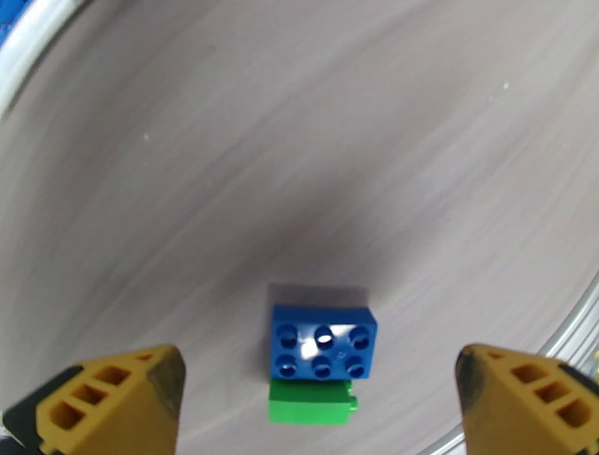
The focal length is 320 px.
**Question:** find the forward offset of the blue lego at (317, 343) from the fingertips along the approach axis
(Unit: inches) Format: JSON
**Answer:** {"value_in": 1.3}

